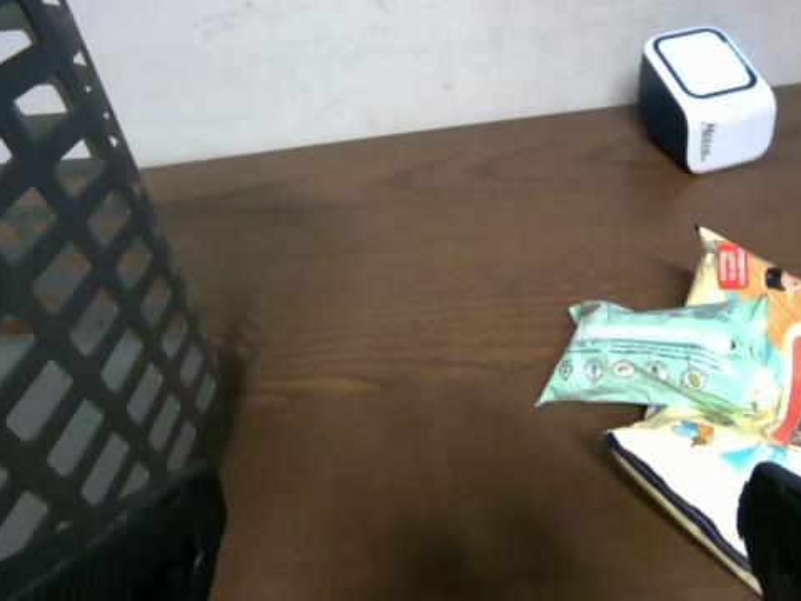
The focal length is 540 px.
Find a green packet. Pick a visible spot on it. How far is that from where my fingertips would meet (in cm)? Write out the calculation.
Where the fingertips would meet: pixel (472, 493), depth ≈ 9.5 cm
Green packet: pixel (683, 356), depth ≈ 28.2 cm
Ahead = object depth - fingertip depth = 28.2 - 9.5 = 18.7 cm
Right of the fingertips ≈ 10.8 cm
Down from the fingertips ≈ -0.5 cm
Distance = √(ahead² + right² + down²) = √(18.7² + 10.8² + (-0.5)²) = 21.6 cm
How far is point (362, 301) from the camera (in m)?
0.409
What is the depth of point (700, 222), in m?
0.439
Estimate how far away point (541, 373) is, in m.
0.346
